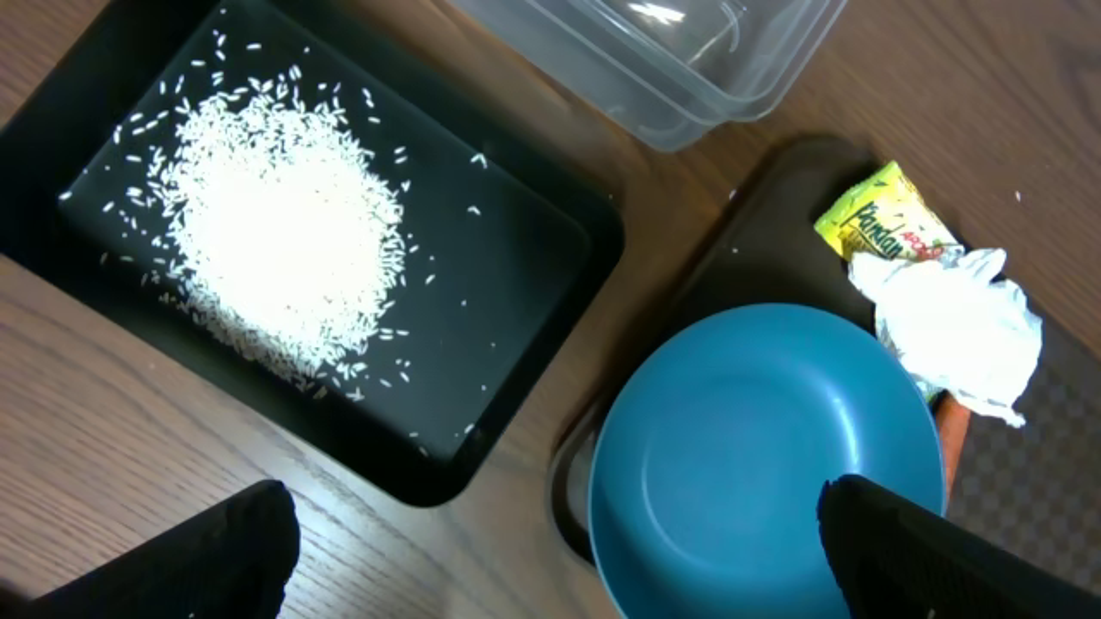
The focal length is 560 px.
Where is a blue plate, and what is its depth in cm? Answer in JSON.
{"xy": [769, 404], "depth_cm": 34.0}
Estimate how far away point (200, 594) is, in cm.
7.3
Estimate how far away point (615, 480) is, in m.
0.318
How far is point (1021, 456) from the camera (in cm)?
36.8
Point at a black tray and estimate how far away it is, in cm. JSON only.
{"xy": [518, 260], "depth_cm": 32.5}
